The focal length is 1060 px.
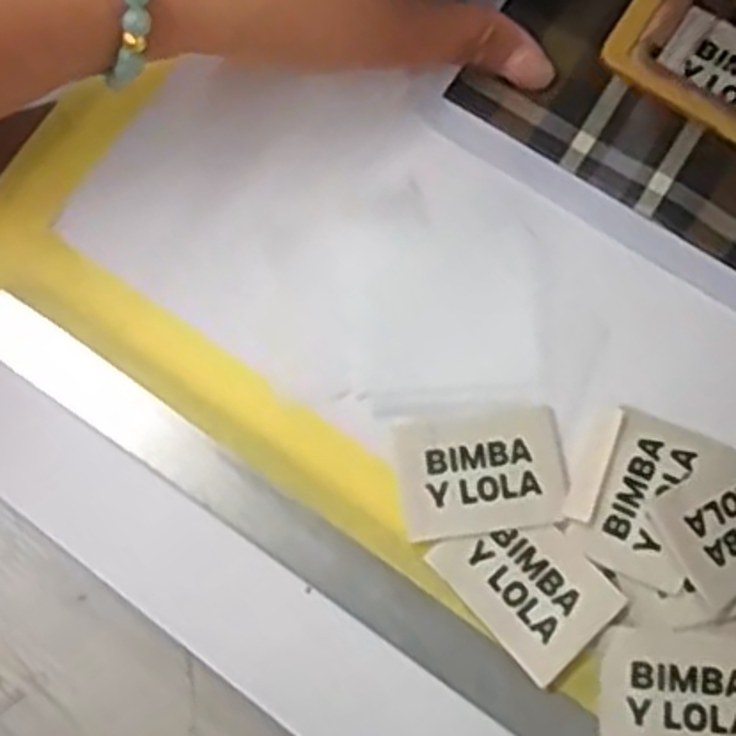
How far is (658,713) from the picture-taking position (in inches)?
11.82

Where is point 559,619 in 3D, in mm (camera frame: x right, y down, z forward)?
(54, 71, 308)

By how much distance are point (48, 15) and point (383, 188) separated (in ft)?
0.37

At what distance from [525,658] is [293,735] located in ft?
0.25

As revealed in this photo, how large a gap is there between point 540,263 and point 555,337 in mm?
24

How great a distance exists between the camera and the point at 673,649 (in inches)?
11.95

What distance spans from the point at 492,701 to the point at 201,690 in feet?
0.29

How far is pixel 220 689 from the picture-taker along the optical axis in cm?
33.0

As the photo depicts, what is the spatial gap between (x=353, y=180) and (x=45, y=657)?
0.18m

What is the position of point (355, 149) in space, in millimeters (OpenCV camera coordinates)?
(-4, -71, 340)

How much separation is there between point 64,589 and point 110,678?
3.1cm

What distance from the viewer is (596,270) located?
0.33 m

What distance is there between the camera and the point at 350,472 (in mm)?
322

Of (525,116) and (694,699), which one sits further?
(525,116)

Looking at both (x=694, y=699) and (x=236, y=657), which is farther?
(x=236, y=657)

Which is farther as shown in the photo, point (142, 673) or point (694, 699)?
point (142, 673)

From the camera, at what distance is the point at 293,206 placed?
33.7cm

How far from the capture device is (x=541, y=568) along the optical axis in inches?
12.29

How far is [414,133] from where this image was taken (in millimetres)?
338

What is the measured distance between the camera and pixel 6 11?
27.8cm

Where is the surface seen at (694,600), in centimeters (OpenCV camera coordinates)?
(9.2, 6.5, 30.6)
